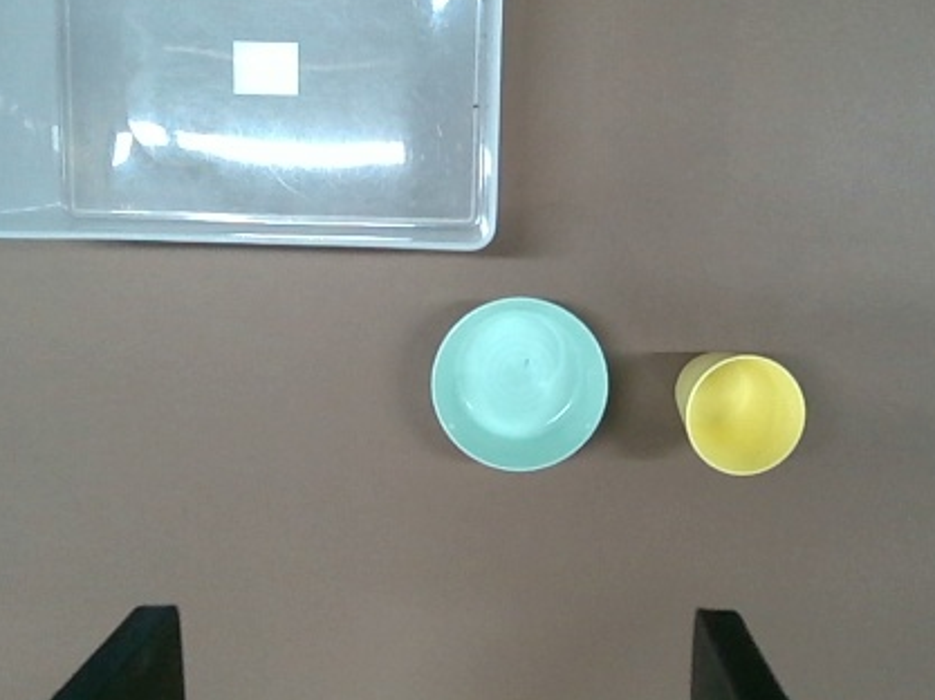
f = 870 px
[request] please estimate depth for the bowl
Tell me briefly.
[reply] Estimated at 63 cm.
[request] I need the actual distance from the bowl at (523,382) to the cup at (747,416), not the on-screen one. Tell me briefly.
[reply] Close to 16 cm.
[request] Compute the depth of the box in camera coordinates. Tell me briefly.
[reply] Depth: 60 cm.
[request] Jaw opening for the cup? Tell me briefly.
[reply] Roughly 8 cm.
